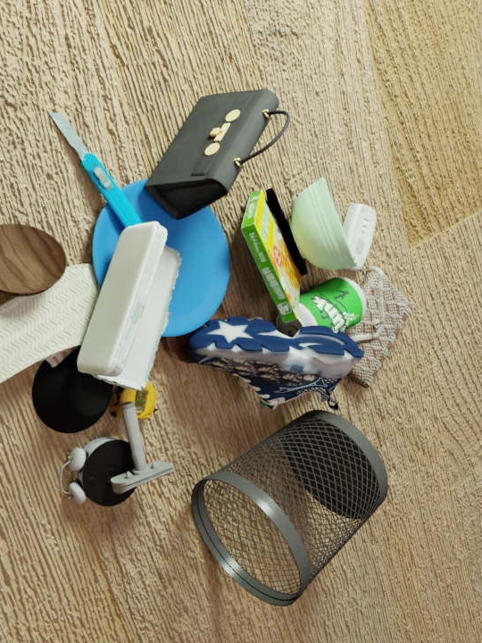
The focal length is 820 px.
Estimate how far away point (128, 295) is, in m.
1.008
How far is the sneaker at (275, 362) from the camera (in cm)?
122.4
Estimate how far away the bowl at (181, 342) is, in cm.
121.8
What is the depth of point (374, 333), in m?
1.405
